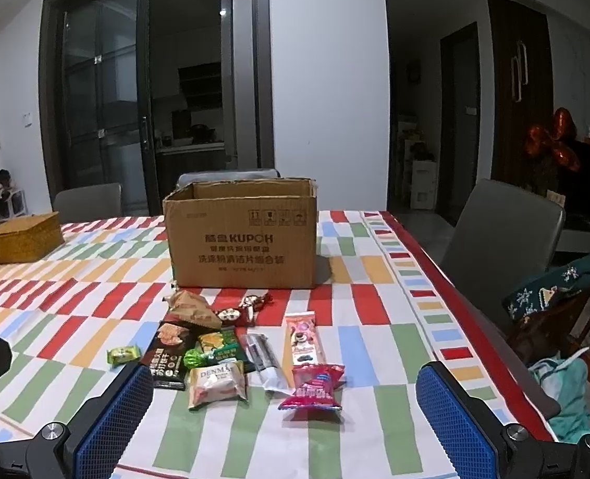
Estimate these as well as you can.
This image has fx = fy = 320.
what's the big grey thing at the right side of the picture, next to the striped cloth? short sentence It's a grey chair with a tall back.
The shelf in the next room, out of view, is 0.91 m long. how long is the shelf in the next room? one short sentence The shelf is 0.91 m long.
The pale DENMA packet at column 218, row 383 and the pink snack bar at column 305, row 339: which is further from the camera? Tell me briefly. The pink snack bar is more distant.
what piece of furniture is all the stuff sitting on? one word Table
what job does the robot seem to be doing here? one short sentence It looks like it's moving small packets between the tabletop and a carton.
